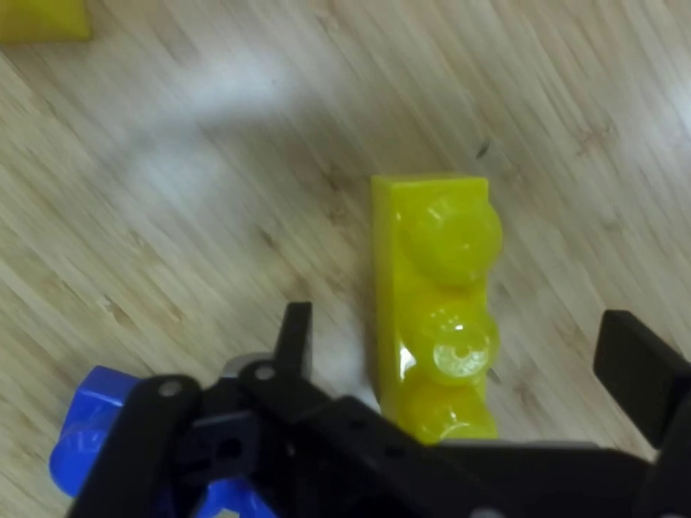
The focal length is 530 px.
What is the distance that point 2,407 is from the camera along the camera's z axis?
193 mm

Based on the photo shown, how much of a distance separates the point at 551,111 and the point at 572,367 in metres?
0.10

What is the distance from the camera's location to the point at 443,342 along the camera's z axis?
148mm

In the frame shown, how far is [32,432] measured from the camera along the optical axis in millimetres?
196

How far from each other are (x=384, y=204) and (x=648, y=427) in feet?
0.31

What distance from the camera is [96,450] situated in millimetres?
164

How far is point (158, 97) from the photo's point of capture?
176 mm

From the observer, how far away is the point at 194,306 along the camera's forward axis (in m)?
0.19

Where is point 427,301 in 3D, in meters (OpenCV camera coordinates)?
(0.024, 0.012, 0.152)

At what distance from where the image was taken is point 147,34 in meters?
0.17

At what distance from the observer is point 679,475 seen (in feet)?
0.25

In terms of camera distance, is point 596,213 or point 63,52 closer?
point 63,52

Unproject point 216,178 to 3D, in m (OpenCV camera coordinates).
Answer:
(-0.044, -0.028, 0.183)

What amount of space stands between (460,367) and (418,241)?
0.04 meters

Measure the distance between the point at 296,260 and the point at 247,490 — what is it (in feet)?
0.26

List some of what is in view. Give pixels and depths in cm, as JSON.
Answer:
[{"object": "blue brick", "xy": [93, 420], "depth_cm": 17.2}, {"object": "yellow block", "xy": [440, 309], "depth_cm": 15.0}]

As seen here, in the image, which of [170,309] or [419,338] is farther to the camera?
[170,309]

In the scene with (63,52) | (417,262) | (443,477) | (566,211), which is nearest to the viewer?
(443,477)
